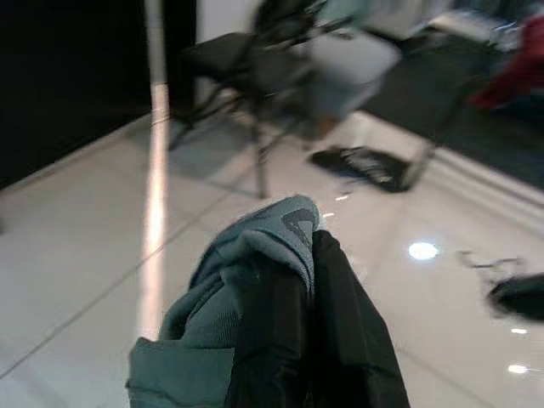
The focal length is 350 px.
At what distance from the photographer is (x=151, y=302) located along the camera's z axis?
0.875 metres

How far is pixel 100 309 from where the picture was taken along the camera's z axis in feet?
2.748

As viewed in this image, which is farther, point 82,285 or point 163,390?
point 82,285

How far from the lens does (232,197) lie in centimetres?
118.2

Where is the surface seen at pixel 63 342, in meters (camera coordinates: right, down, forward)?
(-0.483, 0.310, 0.776)

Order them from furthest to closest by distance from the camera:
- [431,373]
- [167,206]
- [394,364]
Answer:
[167,206]
[431,373]
[394,364]

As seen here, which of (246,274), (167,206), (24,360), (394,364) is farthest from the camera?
(167,206)

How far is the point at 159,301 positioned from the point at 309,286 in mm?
891

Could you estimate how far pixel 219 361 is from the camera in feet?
0.297

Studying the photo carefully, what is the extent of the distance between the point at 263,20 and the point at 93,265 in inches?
31.36

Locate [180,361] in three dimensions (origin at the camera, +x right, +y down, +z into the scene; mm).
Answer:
(-27, 44, 97)

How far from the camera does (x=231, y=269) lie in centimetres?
9.8

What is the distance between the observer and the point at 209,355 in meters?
0.093

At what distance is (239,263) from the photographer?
97 millimetres

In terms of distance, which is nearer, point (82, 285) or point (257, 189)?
point (82, 285)

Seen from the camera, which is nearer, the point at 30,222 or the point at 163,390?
the point at 163,390

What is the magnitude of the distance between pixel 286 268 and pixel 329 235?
0.063 feet

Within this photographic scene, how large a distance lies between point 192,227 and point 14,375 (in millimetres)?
526

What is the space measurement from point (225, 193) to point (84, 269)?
0.486 metres

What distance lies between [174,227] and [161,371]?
3.217 feet

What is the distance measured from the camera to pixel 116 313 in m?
0.840

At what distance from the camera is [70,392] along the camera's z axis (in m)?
0.714

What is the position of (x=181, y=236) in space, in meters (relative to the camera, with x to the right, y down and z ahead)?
(-0.284, 0.093, 1.023)
